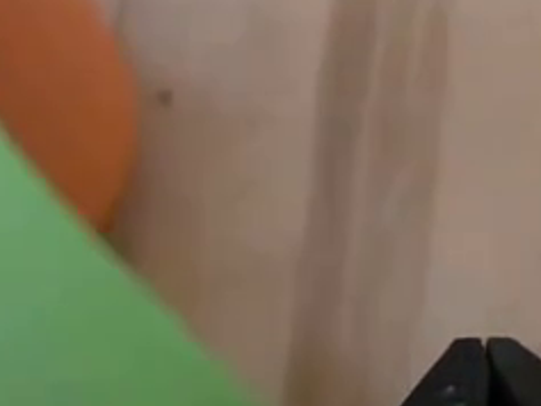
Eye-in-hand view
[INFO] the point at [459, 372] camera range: 0.09 meters
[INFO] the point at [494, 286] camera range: 0.12 meters
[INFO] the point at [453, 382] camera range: 0.08 meters
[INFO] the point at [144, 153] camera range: 0.15 meters
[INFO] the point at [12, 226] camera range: 0.08 meters
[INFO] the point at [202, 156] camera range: 0.15 meters
